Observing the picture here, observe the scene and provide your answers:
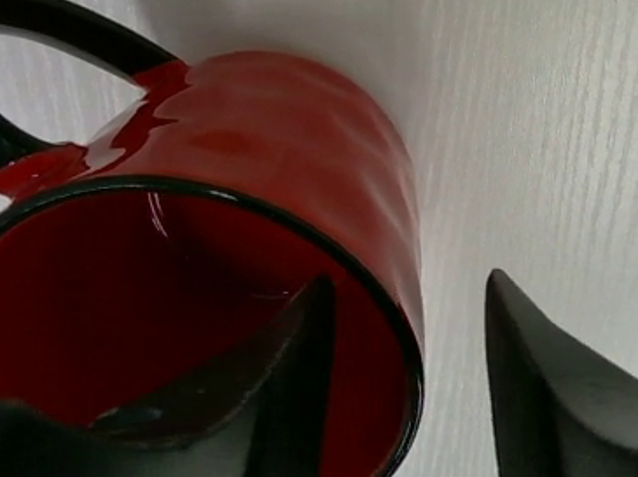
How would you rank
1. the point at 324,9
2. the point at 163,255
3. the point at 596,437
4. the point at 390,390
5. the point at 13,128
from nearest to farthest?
1. the point at 596,437
2. the point at 13,128
3. the point at 390,390
4. the point at 324,9
5. the point at 163,255

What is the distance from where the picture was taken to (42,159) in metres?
0.120

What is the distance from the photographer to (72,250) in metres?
0.161

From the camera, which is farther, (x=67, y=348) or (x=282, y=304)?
(x=282, y=304)

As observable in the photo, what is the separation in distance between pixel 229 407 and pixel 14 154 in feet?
0.212

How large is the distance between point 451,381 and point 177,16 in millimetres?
145

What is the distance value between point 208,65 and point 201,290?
67 mm

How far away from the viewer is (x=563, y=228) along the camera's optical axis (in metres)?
0.198

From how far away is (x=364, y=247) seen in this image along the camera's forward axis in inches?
4.55

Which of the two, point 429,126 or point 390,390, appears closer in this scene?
point 390,390

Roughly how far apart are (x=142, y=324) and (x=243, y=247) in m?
0.037

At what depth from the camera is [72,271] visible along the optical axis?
0.532ft

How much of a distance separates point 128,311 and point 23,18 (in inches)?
3.04

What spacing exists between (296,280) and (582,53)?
0.105 meters

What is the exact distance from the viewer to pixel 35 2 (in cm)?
13.7

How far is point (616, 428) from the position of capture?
0.216 ft

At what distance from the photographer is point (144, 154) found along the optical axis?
0.115 metres

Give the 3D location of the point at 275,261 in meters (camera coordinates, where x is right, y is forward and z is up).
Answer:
(-0.012, 0.208, -0.007)

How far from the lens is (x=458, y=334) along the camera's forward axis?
22.4 centimetres

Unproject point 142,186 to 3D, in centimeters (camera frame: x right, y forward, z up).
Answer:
(-2.7, 11.0, 0.8)

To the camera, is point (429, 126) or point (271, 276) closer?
point (429, 126)

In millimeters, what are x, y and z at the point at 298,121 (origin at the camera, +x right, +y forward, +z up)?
(-4, 137, 23)

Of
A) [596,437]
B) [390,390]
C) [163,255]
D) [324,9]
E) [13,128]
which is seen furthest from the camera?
[163,255]
